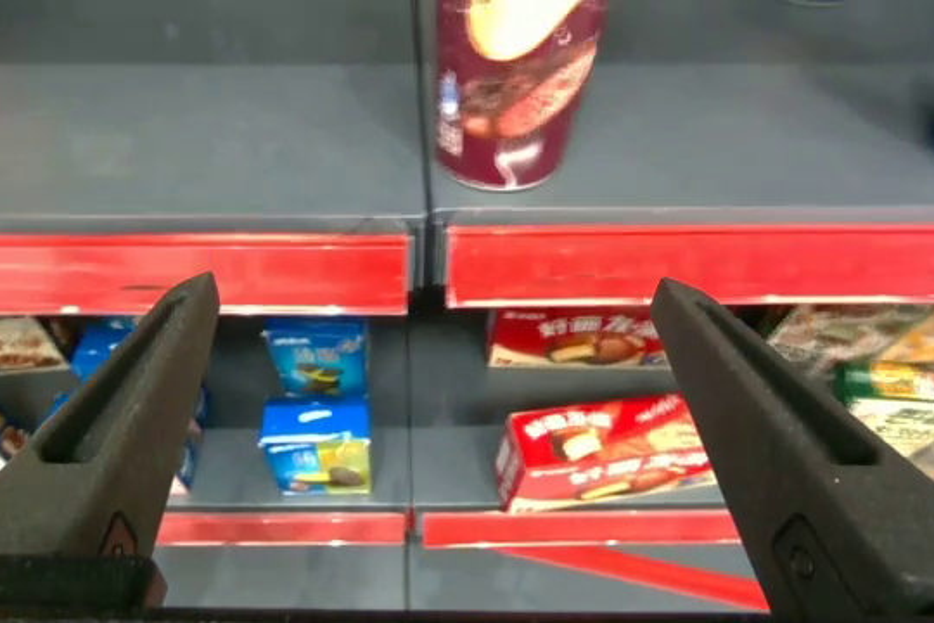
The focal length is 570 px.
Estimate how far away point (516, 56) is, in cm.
21.8
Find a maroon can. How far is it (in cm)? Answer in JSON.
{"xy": [514, 89], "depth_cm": 22.8}
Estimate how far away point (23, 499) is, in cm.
7.0
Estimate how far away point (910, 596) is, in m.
0.062
